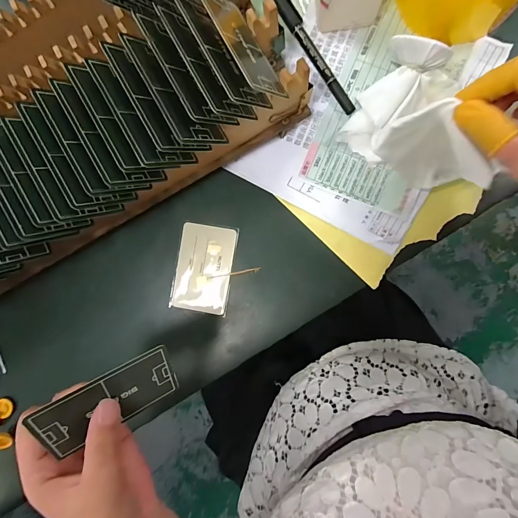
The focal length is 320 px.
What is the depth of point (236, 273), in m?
0.313
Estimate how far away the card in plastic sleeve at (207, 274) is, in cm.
31.6
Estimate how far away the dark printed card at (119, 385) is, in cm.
21.3
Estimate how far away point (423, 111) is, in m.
0.215
